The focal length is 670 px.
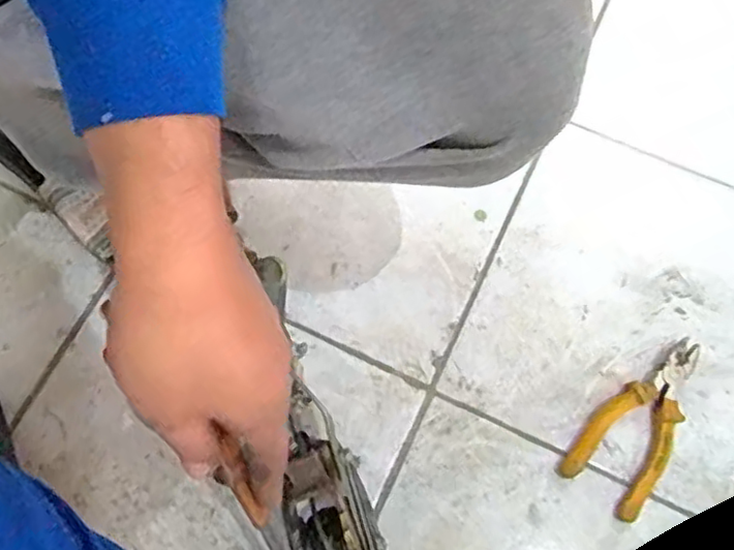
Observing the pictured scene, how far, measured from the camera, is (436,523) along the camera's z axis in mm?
546

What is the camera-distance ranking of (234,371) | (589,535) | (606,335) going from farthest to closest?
(606,335) → (589,535) → (234,371)

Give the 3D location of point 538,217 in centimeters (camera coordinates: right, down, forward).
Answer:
(16.2, -5.4, 63.9)

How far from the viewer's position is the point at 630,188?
645 millimetres

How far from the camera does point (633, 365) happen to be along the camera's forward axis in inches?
23.34

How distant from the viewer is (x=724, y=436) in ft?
1.889

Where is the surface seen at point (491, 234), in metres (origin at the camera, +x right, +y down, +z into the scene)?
(0.117, -0.038, 0.633)

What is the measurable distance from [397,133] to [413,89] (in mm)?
20

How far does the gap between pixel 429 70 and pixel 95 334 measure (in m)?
0.439

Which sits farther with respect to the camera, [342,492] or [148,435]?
[148,435]

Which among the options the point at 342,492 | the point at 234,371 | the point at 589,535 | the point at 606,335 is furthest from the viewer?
the point at 606,335

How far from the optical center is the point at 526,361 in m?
0.590

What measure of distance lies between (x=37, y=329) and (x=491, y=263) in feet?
1.339

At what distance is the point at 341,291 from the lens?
0.605 meters

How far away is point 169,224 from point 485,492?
0.405 m

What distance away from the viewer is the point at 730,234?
633mm

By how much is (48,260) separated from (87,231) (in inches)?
2.58

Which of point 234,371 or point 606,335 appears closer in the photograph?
point 234,371

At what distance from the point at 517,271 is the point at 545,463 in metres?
0.171

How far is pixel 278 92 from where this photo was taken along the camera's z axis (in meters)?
0.294

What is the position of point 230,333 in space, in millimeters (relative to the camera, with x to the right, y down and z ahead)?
(-54, 23, 267)

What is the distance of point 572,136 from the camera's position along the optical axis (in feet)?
2.177

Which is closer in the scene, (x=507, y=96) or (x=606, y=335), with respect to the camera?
(x=507, y=96)
